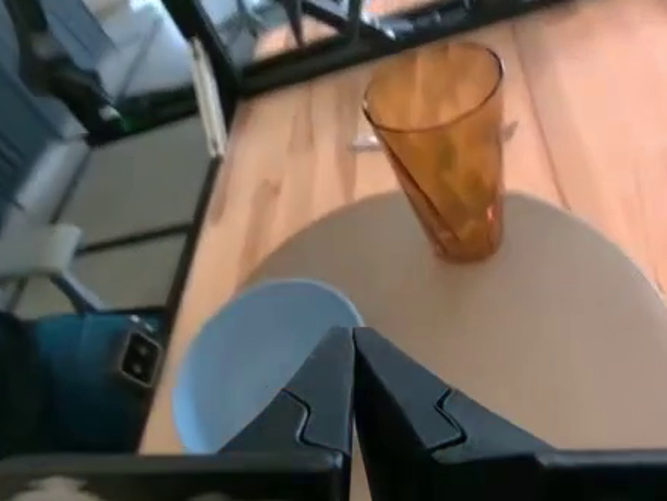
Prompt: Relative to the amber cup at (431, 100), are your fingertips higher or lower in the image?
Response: The fingertips are lower in the image.

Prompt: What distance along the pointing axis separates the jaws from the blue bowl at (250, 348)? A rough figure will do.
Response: About 26 centimeters.

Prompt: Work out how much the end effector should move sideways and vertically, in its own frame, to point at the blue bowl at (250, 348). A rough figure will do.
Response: It's 6 centimeters left and 14 centimeters down.

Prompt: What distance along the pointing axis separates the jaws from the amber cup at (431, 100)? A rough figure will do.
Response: About 28 centimeters.

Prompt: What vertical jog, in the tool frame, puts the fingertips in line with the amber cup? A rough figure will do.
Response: It's 4 centimeters up.

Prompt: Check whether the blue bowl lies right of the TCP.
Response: No

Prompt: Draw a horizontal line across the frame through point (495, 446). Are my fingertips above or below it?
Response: In the frame, the fingertips are above point (495, 446).

